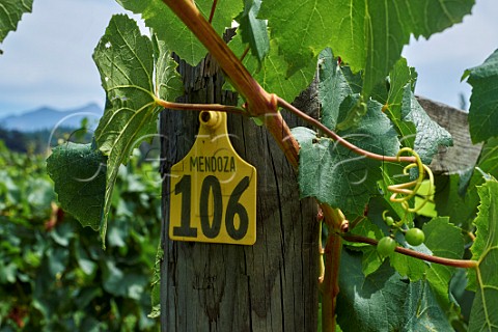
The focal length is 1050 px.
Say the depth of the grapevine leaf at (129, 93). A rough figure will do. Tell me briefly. It's about 793 mm away.
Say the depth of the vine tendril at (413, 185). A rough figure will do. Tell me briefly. It's about 817 mm away.
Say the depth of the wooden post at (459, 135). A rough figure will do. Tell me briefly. It's about 1364 mm away.
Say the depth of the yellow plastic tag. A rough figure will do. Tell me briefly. It's about 884 mm away.
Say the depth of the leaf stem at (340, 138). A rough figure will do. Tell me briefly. It's about 763 mm away.
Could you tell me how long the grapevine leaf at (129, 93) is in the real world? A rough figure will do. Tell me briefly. I'd put the grapevine leaf at (129, 93) at 165 mm.
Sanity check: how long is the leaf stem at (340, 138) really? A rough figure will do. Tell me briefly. About 108 mm, I think.
